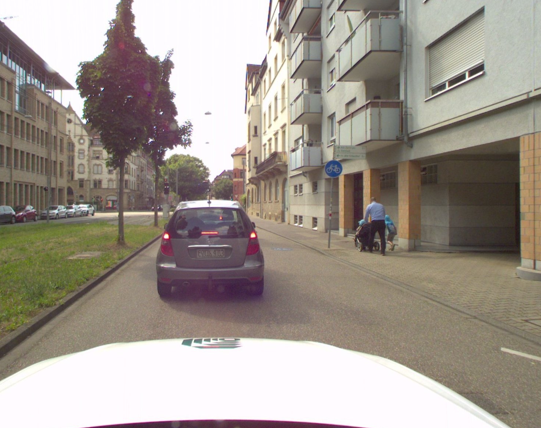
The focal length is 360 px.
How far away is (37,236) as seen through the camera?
567 inches

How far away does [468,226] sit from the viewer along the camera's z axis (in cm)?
1254

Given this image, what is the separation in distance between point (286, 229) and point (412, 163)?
10.8 m

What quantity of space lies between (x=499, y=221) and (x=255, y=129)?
103ft

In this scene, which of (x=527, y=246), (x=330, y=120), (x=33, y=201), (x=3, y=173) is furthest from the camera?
(x=33, y=201)

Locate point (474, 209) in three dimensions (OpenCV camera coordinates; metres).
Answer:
(6.19, -0.17, 12.60)

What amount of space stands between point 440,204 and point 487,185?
1.38 m

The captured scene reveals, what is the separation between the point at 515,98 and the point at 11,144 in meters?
39.3

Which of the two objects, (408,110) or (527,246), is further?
(408,110)

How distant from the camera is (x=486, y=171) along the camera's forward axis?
1262 centimetres

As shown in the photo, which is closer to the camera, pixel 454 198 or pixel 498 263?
pixel 498 263

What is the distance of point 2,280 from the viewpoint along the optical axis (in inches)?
234

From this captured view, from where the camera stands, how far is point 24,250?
33.2ft

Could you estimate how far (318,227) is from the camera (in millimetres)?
20823

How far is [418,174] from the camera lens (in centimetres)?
1216

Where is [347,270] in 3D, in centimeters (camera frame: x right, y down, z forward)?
(170, 130, 890)

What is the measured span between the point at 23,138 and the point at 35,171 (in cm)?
415

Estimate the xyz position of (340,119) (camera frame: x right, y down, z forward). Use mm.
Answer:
(2555, -3660, 14537)

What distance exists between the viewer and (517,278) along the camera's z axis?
797 cm

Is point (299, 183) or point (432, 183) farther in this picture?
point (299, 183)

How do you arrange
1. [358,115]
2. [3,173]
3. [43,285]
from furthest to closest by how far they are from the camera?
[3,173] > [358,115] > [43,285]

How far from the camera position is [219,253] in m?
5.50

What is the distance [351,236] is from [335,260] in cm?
667
